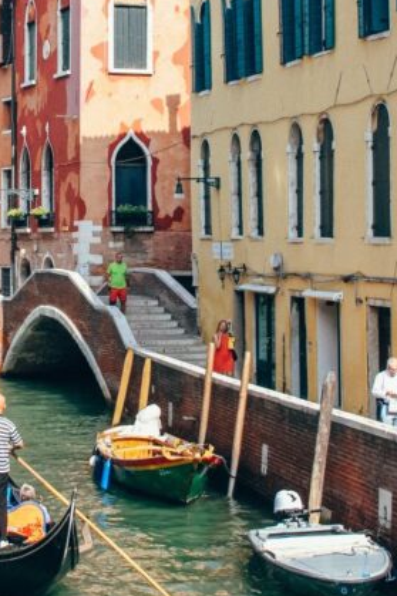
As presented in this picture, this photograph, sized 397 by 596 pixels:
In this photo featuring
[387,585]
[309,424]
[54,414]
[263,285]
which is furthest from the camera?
[54,414]

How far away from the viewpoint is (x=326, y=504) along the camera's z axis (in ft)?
41.1

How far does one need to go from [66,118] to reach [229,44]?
721 cm

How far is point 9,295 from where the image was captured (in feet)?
93.1

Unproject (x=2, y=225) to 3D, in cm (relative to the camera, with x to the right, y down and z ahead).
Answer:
(-380, -140, 2856)

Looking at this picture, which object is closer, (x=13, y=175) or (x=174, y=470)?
(x=174, y=470)

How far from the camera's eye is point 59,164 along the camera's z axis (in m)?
25.8

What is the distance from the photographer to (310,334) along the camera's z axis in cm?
1621

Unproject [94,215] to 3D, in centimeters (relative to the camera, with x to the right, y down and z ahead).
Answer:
(-174, -138, 2484)

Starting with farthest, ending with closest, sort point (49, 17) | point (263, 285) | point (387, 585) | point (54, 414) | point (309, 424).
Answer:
point (49, 17), point (54, 414), point (263, 285), point (309, 424), point (387, 585)

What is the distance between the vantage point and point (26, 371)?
26403mm

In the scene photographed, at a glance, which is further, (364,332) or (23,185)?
(23,185)

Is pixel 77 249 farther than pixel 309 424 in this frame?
Yes

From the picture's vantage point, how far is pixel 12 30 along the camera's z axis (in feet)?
91.4

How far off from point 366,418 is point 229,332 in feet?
20.0

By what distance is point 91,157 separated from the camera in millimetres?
24812

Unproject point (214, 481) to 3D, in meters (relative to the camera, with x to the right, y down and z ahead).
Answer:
(0.15, 1.88, 15.50)

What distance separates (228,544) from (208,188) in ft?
25.1

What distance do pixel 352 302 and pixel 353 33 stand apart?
267 centimetres

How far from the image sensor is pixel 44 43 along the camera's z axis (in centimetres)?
2637

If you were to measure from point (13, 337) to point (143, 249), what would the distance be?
2.81m

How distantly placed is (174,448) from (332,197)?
3.10 meters

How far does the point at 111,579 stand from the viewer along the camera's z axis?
12092 millimetres
